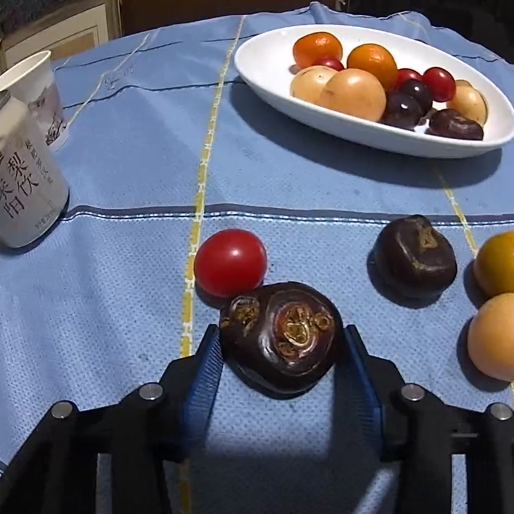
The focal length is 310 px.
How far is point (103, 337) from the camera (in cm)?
12.6
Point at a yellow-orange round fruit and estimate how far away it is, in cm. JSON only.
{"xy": [508, 263], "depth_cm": 11.6}
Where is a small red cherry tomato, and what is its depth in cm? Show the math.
Position in the image: (230, 263)
Edges: (195, 276), (265, 249)
Size in the image = √((265 − 195)² + (276 − 249)²) = 75 px
Physical size ≈ 3.2 cm
Depth = focal length × physical size ÷ size in the image = 310 × 3.2 ÷ 75 = 13.2 cm
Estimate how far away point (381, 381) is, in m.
0.08
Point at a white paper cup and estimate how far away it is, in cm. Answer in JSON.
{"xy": [39, 93], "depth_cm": 16.2}
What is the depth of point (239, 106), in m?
0.23
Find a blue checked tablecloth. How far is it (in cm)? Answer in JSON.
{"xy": [110, 279], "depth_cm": 14.2}
